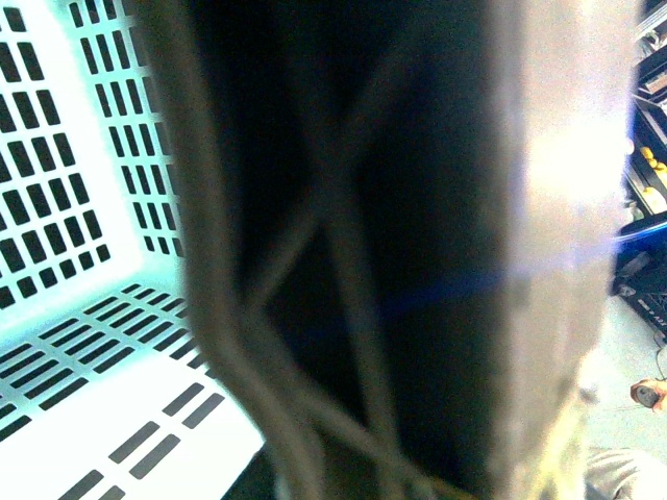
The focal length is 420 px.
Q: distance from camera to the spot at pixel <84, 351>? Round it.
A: 0.25 m
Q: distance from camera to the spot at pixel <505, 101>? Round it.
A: 0.09 m
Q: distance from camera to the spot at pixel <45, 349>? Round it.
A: 0.24 m
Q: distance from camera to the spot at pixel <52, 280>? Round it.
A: 0.28 m
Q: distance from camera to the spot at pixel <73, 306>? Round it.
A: 0.28 m
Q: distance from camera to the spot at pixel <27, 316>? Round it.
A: 0.26 m
